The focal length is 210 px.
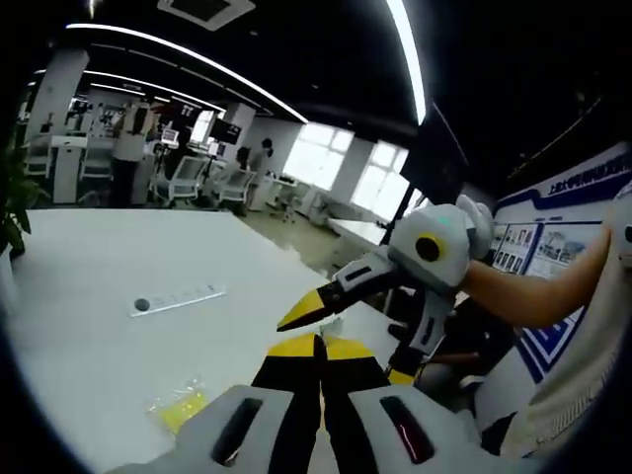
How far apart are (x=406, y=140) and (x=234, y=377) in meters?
4.952

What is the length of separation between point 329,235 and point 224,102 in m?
5.429

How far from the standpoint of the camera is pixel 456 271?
0.138 meters

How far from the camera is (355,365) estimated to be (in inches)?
2.73

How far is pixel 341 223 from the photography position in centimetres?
241.3

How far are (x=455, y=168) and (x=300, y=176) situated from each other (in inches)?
194.81

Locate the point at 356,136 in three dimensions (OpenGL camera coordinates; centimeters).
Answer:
(94.2, 256.2, -487.5)

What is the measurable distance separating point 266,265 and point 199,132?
6433 mm

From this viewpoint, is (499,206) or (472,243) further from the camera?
(499,206)

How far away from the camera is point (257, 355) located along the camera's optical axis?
385 mm

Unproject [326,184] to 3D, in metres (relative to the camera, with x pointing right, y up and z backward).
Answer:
(0.158, 1.346, -5.233)

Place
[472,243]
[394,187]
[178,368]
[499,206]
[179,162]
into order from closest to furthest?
[472,243]
[178,368]
[179,162]
[499,206]
[394,187]

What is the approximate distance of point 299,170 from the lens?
5.499 metres

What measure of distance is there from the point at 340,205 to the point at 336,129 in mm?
2119

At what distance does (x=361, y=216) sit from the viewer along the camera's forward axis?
4.851 metres

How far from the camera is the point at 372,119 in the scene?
3.772m

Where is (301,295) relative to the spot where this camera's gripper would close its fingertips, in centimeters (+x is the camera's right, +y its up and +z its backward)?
(-6.0, -14.9, -56.7)

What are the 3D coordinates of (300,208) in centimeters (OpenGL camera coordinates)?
(-47.4, 68.4, -506.4)

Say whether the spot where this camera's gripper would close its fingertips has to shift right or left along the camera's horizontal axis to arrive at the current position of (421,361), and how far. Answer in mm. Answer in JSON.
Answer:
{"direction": "right", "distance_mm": 85}

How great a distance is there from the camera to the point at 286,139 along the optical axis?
5.638 m

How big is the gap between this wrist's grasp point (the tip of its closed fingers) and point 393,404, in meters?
0.083

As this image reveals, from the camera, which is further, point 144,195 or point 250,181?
point 250,181

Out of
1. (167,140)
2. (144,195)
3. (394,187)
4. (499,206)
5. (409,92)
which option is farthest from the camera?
(394,187)

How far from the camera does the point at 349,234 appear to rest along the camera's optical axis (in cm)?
225.3

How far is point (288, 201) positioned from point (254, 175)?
180.9cm

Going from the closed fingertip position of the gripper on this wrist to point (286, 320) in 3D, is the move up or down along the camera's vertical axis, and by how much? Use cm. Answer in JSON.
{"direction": "down", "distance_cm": 2.2}

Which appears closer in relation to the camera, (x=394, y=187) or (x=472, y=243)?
(x=472, y=243)
